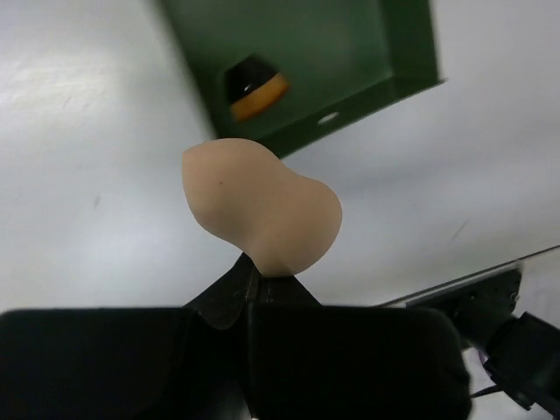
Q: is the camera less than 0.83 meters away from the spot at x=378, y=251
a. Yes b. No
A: a. Yes
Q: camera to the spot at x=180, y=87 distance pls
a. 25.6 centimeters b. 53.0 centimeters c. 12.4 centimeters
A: a. 25.6 centimeters
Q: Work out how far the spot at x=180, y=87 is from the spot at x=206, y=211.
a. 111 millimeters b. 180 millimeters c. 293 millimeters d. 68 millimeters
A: b. 180 millimeters
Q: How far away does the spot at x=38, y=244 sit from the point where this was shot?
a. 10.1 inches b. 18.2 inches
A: a. 10.1 inches
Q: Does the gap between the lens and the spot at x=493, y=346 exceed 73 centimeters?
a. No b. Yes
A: a. No
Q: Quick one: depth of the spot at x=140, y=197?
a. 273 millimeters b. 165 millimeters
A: a. 273 millimeters
